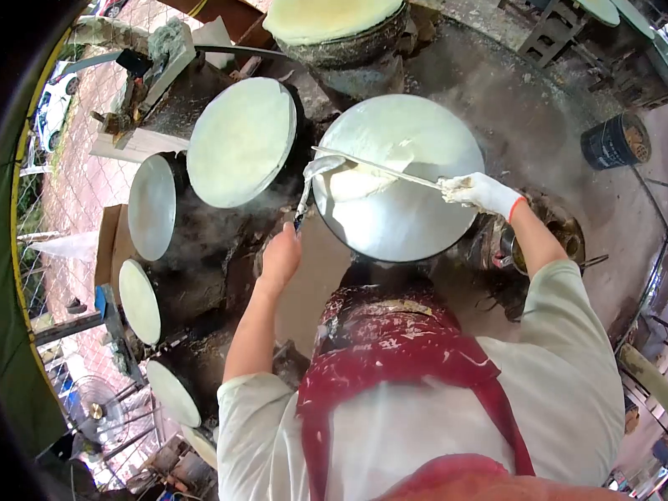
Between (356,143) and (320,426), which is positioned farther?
(356,143)

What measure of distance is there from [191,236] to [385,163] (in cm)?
85.9

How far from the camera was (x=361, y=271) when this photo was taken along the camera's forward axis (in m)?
1.289

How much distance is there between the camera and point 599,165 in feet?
2.592

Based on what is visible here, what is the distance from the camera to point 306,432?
20.5cm

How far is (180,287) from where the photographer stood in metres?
0.993

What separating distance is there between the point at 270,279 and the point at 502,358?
0.374 meters

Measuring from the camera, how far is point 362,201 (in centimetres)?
56.5

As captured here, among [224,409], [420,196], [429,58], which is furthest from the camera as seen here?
[429,58]

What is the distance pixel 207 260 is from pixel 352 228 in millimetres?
835

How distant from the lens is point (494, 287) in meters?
0.626

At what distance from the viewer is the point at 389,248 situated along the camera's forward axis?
0.574 m

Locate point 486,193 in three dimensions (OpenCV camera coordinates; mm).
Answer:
(270, -109, 396)

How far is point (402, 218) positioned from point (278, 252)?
0.903 feet

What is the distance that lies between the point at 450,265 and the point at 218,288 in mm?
1206

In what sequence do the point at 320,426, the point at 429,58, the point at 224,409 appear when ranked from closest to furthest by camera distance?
the point at 320,426 → the point at 224,409 → the point at 429,58

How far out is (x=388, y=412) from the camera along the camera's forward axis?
20.5cm

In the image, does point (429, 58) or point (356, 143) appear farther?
point (429, 58)

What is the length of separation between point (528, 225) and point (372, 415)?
0.381 metres

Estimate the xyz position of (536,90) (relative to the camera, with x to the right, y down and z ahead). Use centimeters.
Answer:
(120.3, -105.5, 99.2)

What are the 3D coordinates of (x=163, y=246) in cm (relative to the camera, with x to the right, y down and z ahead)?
(-57.5, -2.2, 72.0)

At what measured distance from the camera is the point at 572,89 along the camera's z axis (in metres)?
0.889
